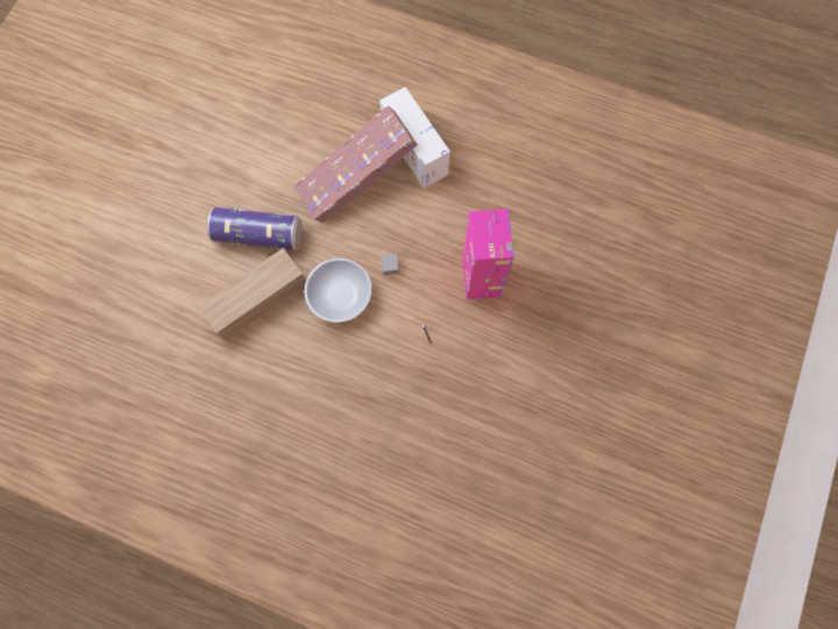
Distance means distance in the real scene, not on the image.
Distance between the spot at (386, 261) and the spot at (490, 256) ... 21.3 centimeters
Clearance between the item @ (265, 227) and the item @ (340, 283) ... 4.5 centimeters
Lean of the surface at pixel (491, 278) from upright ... 0 deg
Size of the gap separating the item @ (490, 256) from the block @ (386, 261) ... 9.8 centimeters
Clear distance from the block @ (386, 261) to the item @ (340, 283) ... 2.6 centimeters
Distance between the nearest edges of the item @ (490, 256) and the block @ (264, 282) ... 23.8 centimeters
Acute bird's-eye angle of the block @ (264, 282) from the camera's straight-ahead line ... 55 deg
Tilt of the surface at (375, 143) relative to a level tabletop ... 24 deg
